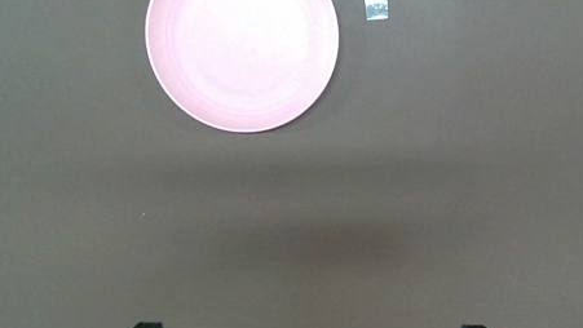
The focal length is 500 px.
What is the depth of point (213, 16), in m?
0.530
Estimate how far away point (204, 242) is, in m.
0.576
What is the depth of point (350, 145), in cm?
56.5
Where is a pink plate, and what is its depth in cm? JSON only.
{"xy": [242, 23], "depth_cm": 53.4}
